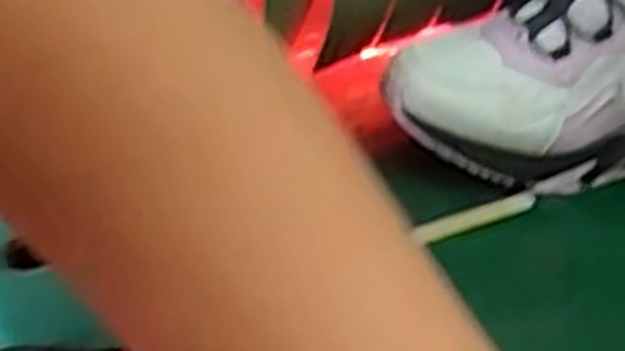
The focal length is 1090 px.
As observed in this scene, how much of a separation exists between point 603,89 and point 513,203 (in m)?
0.082

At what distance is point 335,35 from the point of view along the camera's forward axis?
0.642 m

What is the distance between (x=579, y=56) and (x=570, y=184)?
0.244ft

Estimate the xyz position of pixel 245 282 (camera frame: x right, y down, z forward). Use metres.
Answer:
(-0.012, 0.020, 0.205)

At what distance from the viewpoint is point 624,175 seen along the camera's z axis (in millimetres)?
645

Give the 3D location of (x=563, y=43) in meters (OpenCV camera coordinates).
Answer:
(0.142, -0.075, 0.610)

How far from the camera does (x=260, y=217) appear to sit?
202mm

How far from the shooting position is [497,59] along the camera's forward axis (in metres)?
0.613

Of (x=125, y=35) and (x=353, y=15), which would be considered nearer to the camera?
(x=125, y=35)

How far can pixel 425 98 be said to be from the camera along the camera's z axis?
23.75 inches

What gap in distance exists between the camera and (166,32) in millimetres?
189

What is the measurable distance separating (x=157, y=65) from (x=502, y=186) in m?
0.442

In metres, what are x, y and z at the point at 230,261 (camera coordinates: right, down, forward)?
(-0.015, 0.016, 0.204)

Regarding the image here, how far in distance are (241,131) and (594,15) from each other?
451 millimetres

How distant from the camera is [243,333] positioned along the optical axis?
206mm

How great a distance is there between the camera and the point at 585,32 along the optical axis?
1.988ft

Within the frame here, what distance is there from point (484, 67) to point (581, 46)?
0.056 m

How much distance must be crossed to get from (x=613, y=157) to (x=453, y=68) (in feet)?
0.360

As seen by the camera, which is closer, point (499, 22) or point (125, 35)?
point (125, 35)

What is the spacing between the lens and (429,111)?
1.980ft
